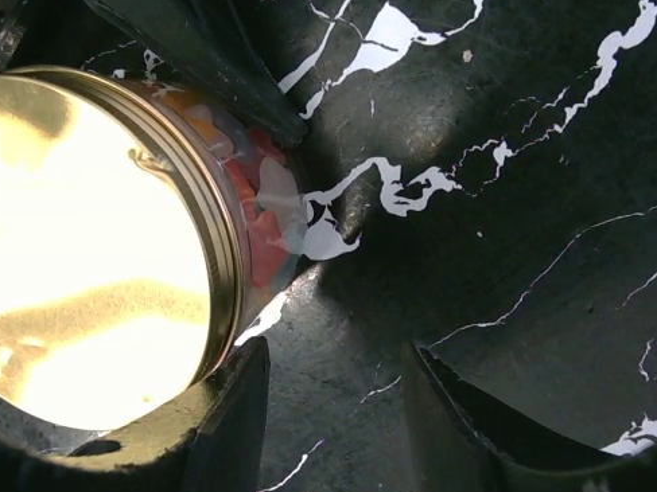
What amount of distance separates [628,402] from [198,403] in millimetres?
135

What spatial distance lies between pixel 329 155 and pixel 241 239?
5.6 cm

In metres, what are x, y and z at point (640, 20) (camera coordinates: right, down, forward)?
(0.079, -0.057, 0.135)

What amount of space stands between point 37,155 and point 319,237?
8.6cm

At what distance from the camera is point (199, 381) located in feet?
0.359

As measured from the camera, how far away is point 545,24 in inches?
5.53

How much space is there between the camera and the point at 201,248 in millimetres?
104

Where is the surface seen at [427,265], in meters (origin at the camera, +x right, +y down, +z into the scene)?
(0.031, 0.006, 0.164)

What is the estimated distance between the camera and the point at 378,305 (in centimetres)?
17.1

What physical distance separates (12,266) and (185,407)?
55 mm

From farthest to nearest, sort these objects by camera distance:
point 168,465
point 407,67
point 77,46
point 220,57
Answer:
point 77,46
point 407,67
point 220,57
point 168,465

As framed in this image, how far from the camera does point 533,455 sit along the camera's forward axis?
0.067 metres

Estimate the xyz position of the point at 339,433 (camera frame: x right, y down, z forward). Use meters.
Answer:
(0.004, 0.068, 0.187)

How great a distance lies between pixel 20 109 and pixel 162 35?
0.034 metres

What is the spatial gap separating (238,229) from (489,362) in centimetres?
9.6

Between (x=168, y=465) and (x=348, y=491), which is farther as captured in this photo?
(x=348, y=491)

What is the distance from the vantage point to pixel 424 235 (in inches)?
6.38

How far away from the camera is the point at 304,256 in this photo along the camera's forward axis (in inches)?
6.83

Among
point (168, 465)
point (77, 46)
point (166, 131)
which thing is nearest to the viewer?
point (168, 465)

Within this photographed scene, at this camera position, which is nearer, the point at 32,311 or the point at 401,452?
the point at 32,311

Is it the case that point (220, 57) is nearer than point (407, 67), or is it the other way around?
point (220, 57)

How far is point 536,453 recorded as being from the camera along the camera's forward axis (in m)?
0.068

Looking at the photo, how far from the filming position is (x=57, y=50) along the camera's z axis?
17.7 cm
